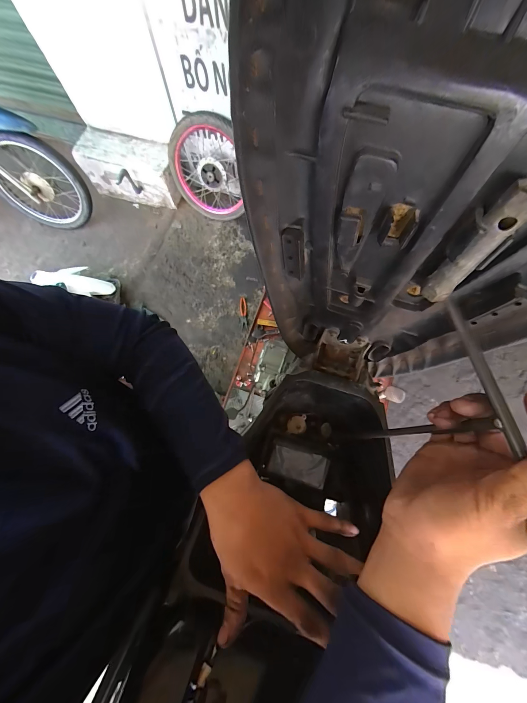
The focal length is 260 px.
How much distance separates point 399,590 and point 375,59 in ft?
1.047

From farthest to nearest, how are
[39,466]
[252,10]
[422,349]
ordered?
[422,349], [39,466], [252,10]

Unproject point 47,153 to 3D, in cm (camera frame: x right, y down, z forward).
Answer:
(-108.8, -99.8, 132.0)

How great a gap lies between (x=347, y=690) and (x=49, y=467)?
9.61 inches

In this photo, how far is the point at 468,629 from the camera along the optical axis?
111.5cm

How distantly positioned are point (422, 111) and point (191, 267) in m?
1.652

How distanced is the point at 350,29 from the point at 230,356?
141.9 cm

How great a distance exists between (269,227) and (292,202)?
0.091 ft

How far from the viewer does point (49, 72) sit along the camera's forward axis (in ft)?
4.477

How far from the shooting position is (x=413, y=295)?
282 mm

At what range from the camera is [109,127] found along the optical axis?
1.598 meters

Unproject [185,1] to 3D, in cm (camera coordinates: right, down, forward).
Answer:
(-26.7, -119.3, 89.3)

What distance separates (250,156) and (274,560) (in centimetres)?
32.0

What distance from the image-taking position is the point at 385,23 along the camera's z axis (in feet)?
0.437

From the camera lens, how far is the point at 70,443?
0.216 metres

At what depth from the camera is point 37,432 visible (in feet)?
0.644

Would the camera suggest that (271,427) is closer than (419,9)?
No

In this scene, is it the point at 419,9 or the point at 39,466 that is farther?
the point at 39,466

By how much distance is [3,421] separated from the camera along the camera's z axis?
18.1 centimetres

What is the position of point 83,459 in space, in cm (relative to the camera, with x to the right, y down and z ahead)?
(-15.2, 9.1, 22.2)

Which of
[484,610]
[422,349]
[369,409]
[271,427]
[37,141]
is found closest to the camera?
[422,349]

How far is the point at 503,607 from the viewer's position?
1.114 m
